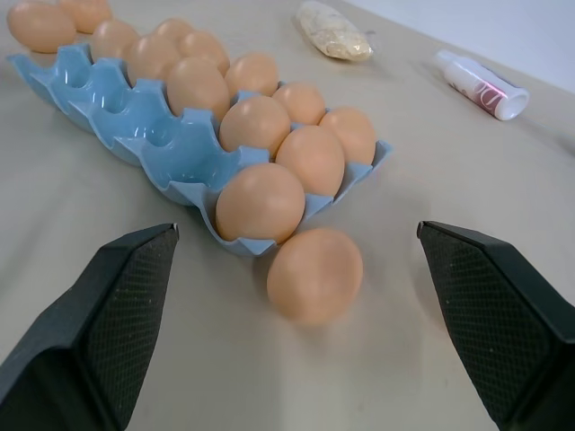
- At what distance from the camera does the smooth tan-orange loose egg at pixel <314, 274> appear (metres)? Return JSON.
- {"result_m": 0.145}
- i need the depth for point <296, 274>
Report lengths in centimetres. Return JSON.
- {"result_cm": 14.4}
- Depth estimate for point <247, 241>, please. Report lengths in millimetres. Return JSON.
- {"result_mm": 159}
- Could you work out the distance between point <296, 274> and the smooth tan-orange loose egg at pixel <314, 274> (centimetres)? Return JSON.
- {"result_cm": 0.7}
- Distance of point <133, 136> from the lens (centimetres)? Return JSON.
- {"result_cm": 22.6}
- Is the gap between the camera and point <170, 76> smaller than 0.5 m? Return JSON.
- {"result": true}
